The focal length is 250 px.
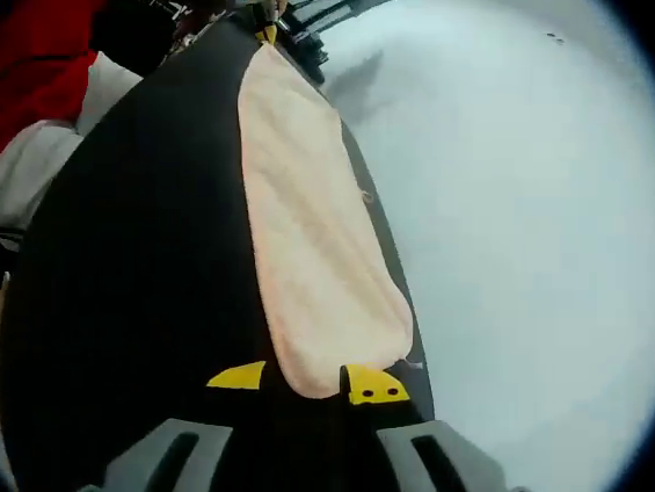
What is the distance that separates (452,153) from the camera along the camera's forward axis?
721mm

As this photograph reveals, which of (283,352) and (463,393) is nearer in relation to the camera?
(283,352)

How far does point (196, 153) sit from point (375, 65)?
143.5 cm

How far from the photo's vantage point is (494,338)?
0.49 metres

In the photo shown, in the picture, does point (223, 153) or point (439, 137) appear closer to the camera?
point (223, 153)

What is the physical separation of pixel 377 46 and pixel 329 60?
381mm

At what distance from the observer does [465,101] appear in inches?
29.30

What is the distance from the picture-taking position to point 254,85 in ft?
0.84

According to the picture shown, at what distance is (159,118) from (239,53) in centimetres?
25.8

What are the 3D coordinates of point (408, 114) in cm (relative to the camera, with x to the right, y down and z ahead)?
(34.7, -54.9, 87.7)

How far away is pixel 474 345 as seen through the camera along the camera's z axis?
1.680 ft

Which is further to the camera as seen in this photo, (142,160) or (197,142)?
(197,142)

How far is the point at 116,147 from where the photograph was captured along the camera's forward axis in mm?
83

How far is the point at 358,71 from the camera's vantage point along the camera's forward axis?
1170 mm

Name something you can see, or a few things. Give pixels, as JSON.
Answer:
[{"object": "table", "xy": [137, 299]}, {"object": "towel", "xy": [311, 241]}]

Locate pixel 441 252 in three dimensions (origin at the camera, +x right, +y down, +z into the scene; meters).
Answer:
(0.328, 0.017, 0.652)

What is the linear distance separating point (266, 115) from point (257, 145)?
2.82 inches

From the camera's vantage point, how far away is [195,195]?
0.13 meters
